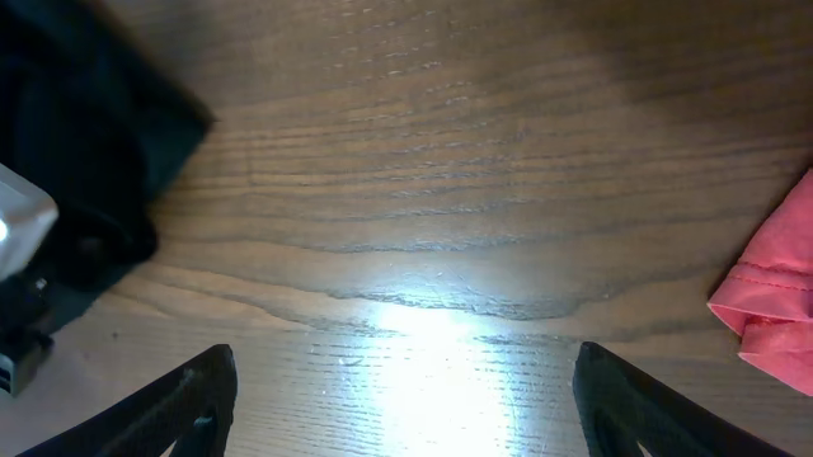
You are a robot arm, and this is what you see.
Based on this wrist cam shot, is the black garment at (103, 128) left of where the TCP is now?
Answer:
yes
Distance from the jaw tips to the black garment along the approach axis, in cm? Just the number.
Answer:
16.8
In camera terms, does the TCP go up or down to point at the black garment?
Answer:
up
